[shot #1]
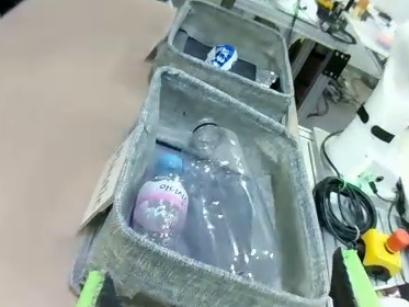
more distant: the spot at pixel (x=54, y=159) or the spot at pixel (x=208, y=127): spot at pixel (x=208, y=127)
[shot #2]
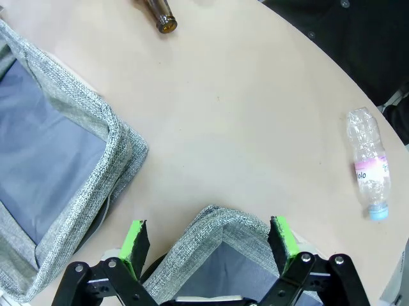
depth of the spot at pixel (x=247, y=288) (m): 0.255
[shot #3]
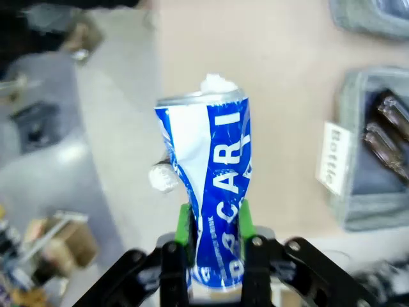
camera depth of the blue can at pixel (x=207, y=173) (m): 0.114
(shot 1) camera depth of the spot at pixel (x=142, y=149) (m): 0.395
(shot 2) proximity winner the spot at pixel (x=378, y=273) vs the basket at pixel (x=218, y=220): basket at pixel (x=218, y=220)
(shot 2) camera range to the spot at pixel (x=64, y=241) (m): 0.151
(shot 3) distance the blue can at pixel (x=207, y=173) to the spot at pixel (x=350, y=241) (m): 0.496
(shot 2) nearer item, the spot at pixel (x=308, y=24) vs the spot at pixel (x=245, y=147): spot at pixel (x=245, y=147)
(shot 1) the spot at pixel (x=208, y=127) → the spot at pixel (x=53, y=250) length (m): 0.265
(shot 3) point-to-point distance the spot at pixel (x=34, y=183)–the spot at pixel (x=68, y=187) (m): 0.585
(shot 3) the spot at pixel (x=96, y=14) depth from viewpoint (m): 1.248
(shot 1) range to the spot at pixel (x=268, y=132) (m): 0.556
